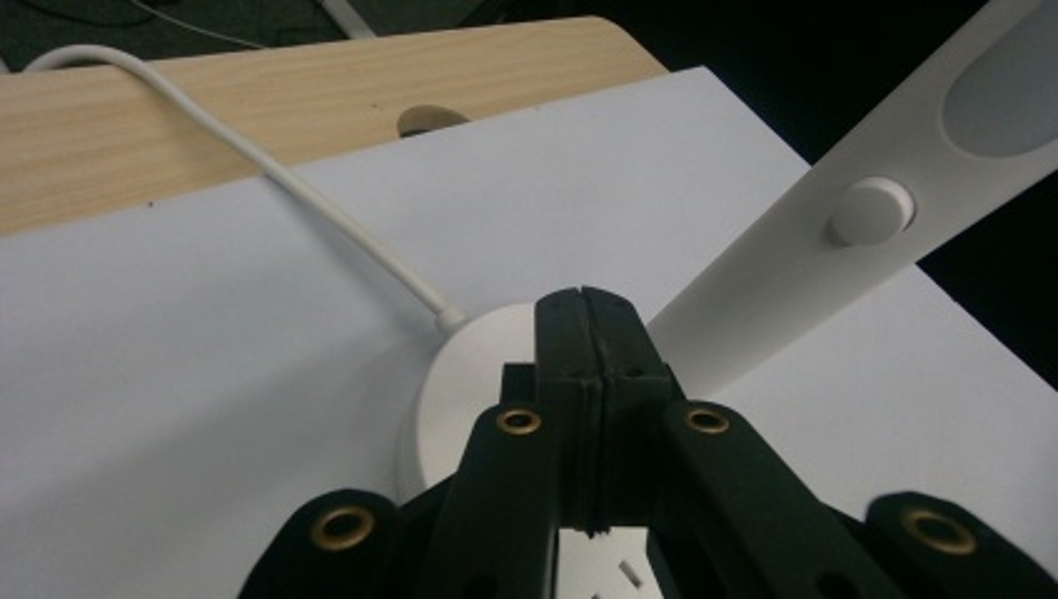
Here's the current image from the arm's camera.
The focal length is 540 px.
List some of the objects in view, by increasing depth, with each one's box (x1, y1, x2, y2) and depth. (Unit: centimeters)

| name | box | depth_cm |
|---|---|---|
| white desk lamp | [399, 0, 1058, 499] | 6.7 |
| white paper sheet | [0, 70, 1058, 599] | 16.0 |

